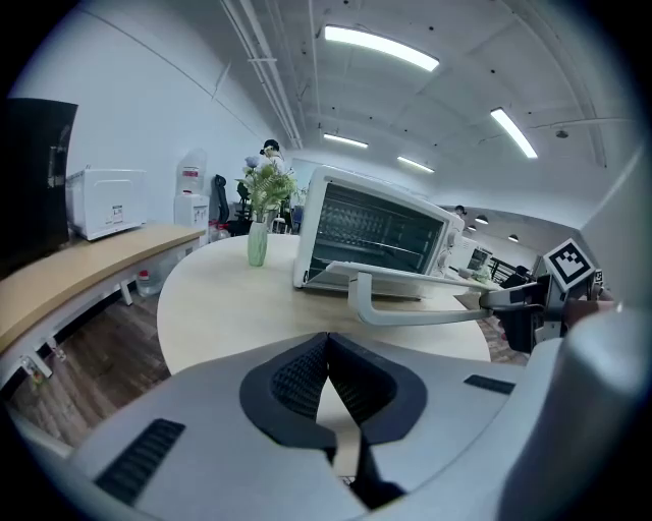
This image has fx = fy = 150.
<question>If I'm looking through this camera, how far away is the spot at <284, 348>? Use metres.</question>
<answer>0.081</answer>
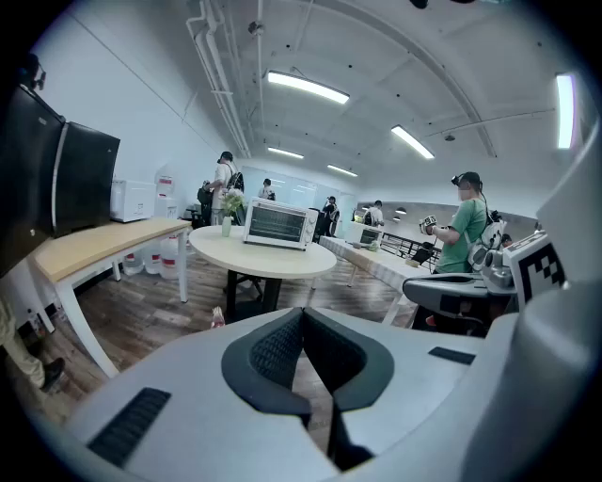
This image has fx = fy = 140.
<question>If I'm looking through this camera, how far away is the spot at <322, 136>? Use metres.</question>
<answer>4.736</answer>
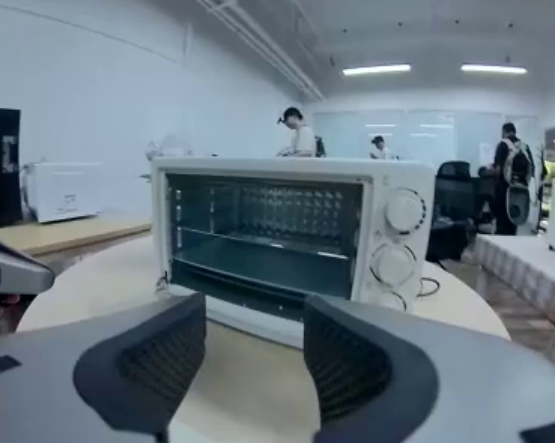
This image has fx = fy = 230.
<question>If I'm looking through this camera, how far away is the spot at <275, 8>? Use metres.</question>
<answer>2.828</answer>
